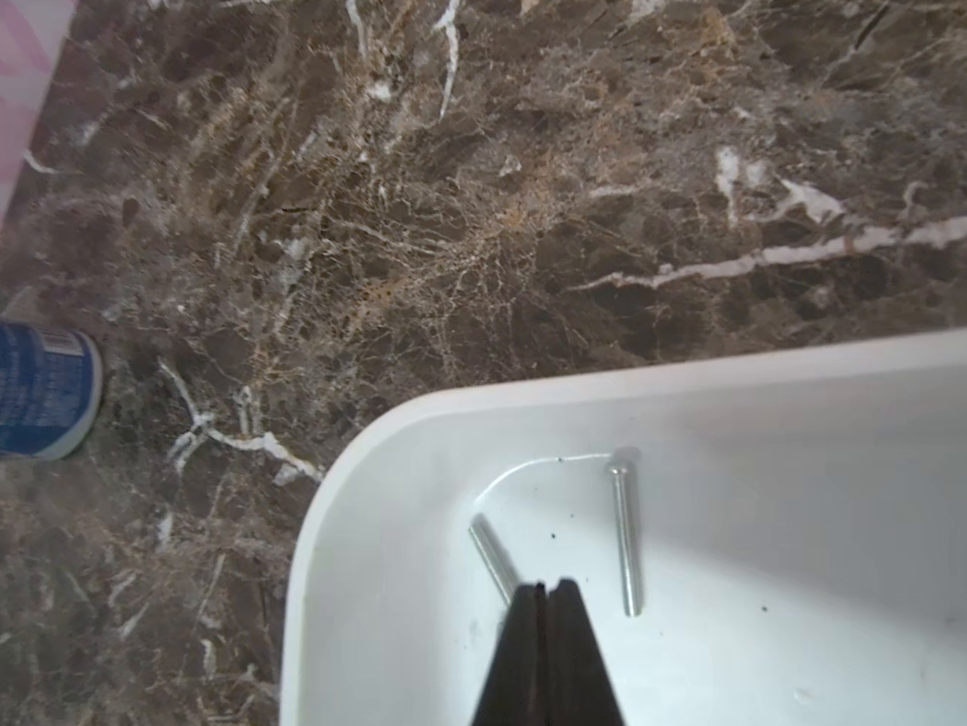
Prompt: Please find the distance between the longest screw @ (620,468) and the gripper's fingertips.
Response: Around 0.075 m, I'd say.

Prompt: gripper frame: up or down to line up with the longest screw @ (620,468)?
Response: Move down.

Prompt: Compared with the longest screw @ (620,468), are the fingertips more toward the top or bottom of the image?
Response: The fingertips are nearer the bottom of the image than the longest screw @ (620,468).

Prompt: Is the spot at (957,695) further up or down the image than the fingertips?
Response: In the image, the spot at (957,695) appears further down.

